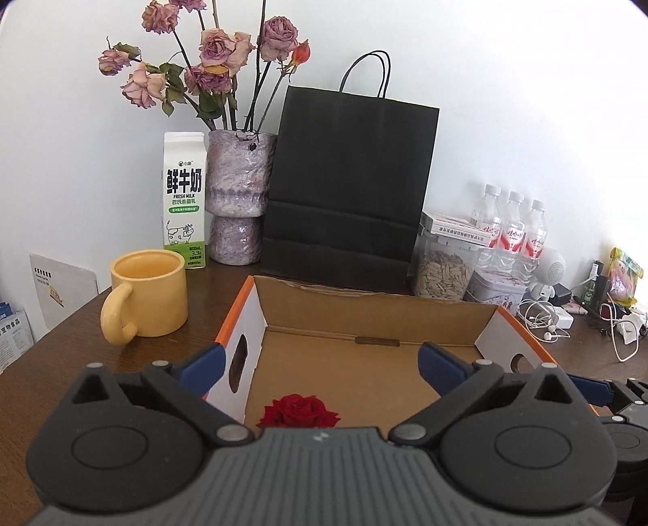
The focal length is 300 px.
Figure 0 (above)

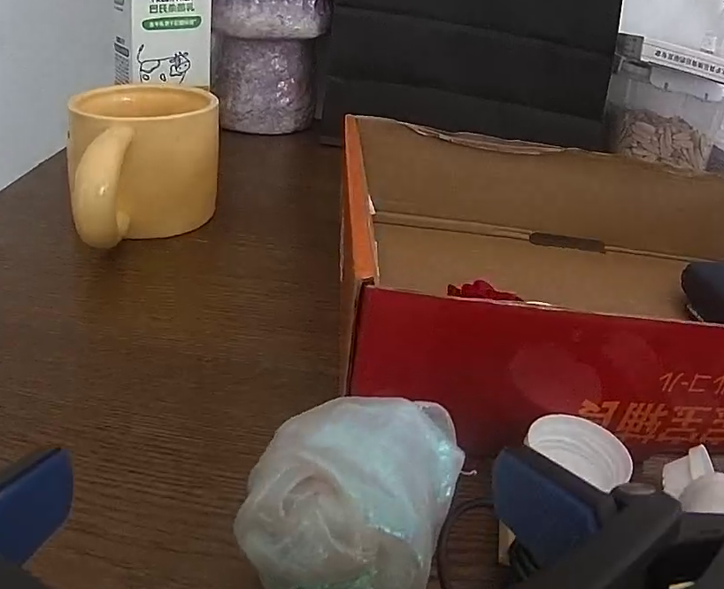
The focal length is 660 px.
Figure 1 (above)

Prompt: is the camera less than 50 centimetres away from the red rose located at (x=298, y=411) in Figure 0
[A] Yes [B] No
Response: [A] Yes

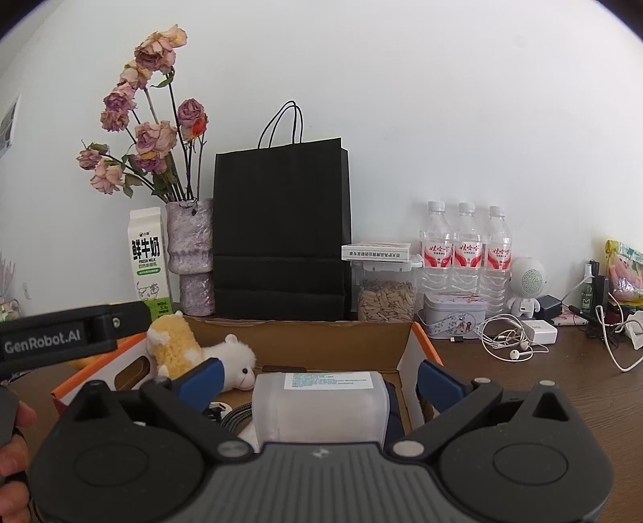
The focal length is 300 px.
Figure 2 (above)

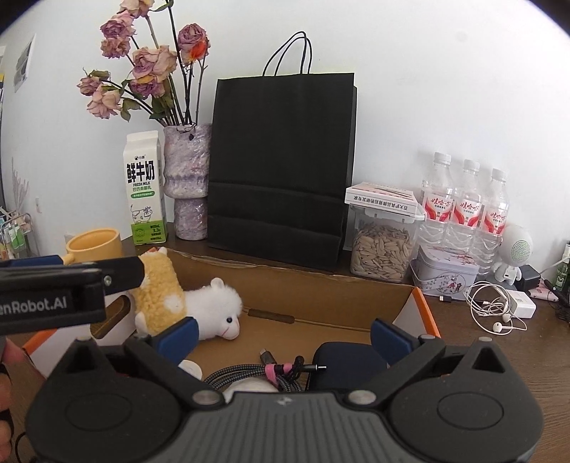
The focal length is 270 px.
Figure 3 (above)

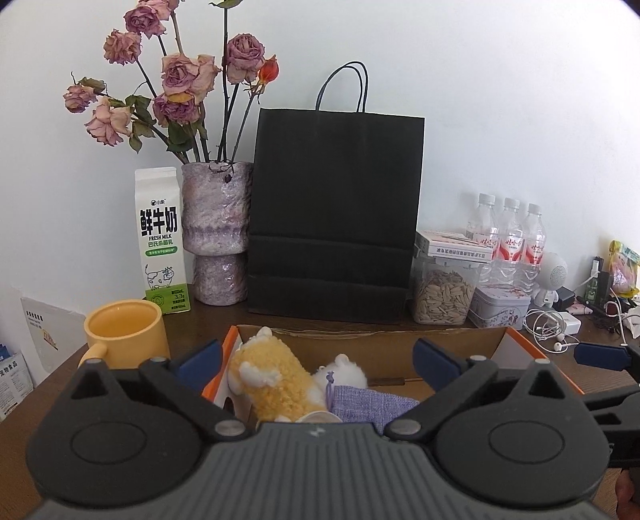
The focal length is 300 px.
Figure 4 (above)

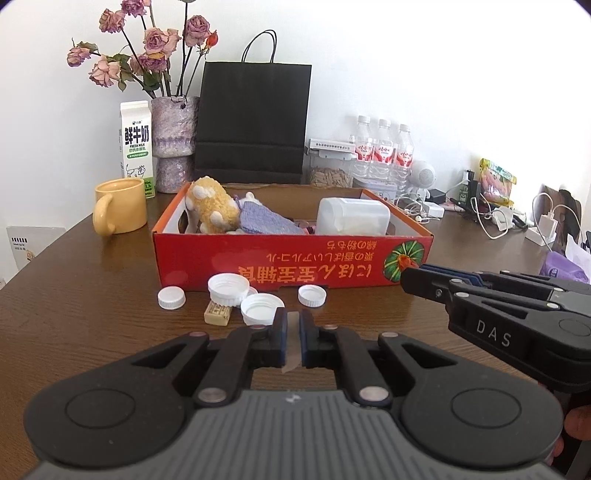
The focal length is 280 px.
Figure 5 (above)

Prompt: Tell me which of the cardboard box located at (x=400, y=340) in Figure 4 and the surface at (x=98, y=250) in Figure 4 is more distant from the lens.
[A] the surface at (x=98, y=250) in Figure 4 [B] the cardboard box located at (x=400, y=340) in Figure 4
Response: [A] the surface at (x=98, y=250) in Figure 4

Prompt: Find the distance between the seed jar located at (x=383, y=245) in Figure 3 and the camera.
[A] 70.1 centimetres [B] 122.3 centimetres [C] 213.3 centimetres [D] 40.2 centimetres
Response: [D] 40.2 centimetres

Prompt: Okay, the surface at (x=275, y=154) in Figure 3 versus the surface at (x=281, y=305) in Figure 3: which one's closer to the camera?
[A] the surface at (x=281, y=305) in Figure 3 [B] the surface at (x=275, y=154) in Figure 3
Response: [A] the surface at (x=281, y=305) in Figure 3

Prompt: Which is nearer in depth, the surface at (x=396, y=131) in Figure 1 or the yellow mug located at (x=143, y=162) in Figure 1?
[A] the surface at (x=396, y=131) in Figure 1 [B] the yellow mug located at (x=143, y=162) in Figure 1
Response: [B] the yellow mug located at (x=143, y=162) in Figure 1

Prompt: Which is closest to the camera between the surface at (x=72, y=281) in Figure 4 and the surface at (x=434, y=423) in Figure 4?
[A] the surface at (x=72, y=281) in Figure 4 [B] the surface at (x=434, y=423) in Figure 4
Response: [B] the surface at (x=434, y=423) in Figure 4

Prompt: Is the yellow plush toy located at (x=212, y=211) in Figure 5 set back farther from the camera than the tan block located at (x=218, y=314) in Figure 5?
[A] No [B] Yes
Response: [B] Yes

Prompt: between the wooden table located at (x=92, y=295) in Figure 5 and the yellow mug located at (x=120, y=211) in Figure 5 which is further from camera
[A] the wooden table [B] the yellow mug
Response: [B] the yellow mug

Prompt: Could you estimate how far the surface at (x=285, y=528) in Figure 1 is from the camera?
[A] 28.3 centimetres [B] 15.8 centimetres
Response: [B] 15.8 centimetres

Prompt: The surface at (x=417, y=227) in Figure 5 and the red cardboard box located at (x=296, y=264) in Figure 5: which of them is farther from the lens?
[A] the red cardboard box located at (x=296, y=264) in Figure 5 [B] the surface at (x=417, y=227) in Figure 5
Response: [B] the surface at (x=417, y=227) in Figure 5

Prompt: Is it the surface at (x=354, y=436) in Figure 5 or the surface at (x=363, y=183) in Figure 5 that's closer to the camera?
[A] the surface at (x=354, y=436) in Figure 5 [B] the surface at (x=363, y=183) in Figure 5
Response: [A] the surface at (x=354, y=436) in Figure 5

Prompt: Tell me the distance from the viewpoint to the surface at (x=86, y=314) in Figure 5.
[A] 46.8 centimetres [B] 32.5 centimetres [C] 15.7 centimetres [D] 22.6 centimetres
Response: [D] 22.6 centimetres

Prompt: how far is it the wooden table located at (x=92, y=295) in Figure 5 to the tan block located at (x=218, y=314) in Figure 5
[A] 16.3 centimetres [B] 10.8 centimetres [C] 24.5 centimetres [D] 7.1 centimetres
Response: [A] 16.3 centimetres

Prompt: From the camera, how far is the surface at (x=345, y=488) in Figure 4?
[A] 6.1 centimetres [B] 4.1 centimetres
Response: [B] 4.1 centimetres

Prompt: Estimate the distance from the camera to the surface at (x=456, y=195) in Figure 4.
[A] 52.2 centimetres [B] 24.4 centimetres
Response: [A] 52.2 centimetres

